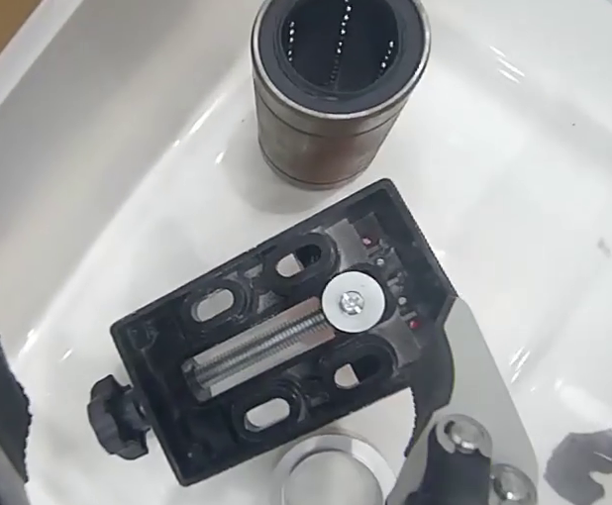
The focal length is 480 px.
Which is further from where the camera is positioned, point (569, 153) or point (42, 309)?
point (569, 153)

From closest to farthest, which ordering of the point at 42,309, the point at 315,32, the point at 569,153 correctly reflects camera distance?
1. the point at 315,32
2. the point at 42,309
3. the point at 569,153

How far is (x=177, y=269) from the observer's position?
0.652 feet

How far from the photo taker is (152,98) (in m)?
0.198

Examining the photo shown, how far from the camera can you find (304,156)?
0.172 m

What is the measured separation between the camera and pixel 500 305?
209mm

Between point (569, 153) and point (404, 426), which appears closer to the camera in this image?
point (404, 426)

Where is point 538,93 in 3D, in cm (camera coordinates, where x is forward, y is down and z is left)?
(22.2, -6.6, -9.6)

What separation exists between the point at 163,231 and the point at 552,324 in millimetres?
164

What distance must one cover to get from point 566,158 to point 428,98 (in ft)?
0.202

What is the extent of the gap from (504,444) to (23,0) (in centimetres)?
17.3

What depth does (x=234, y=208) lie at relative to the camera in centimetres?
20.4

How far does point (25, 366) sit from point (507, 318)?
0.206 meters

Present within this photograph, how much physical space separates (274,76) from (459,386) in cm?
9.6

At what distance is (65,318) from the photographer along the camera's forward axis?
19.3 cm

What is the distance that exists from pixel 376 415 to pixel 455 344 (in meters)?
0.093

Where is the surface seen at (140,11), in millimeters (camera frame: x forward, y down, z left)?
(161, -85, 57)

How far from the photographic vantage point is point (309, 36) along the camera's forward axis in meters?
0.150

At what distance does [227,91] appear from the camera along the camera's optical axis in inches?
8.26

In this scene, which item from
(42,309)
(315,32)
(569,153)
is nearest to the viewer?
(315,32)

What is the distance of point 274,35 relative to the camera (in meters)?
0.143

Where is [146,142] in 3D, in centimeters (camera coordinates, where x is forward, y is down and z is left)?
(20.3, -4.9, 7.0)
